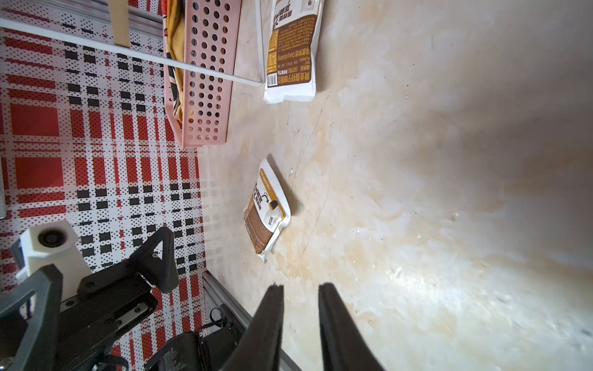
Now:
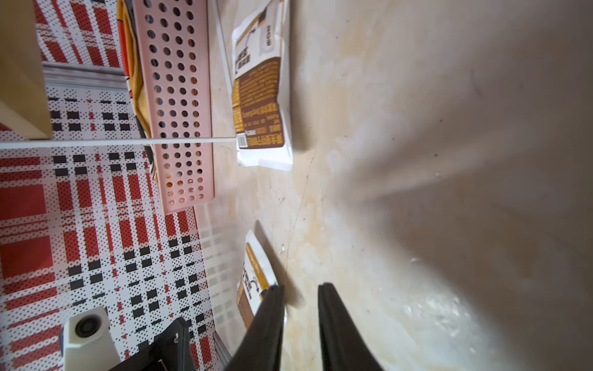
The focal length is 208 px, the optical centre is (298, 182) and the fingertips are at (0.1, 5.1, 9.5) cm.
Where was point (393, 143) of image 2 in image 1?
[384, 80]
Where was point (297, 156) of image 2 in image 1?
[316, 94]
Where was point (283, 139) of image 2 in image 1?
[310, 76]
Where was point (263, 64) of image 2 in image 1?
[303, 18]
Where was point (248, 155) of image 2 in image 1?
[275, 93]
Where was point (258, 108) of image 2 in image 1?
[293, 52]
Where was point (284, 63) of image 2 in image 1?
[318, 21]
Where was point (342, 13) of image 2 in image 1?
out of view
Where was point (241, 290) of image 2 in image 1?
[250, 206]
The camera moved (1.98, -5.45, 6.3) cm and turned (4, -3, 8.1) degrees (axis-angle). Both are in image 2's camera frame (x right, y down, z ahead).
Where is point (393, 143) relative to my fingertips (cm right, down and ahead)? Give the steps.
Match in image 1: (384, 80)
Lens distortion: small, but non-square pixels can throw off triangulation
Estimated depth ≈ 9.9 cm
Right of the camera ≈ 4.5 cm
Down from the camera ≈ -1.7 cm
Offset = (right, down, depth) - fingertips = (4.5, -1.7, 9.9) - (0.1, 5.1, 9.5) = (4.4, -6.8, 0.4) cm
Between the fingers? no
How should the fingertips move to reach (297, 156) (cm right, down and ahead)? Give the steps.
Match in image 1: (316, 94)
Lens distortion: small, but non-square pixels can throw off triangulation
Estimated depth ≈ 16.5 cm
Right of the camera ≈ -0.1 cm
Down from the camera ≈ -1.9 cm
Offset = (right, down, depth) - fingertips = (-0.1, -1.9, 16.5) - (0.1, 5.1, 9.5) = (-0.2, -7.0, 7.0) cm
Between the fingers? no
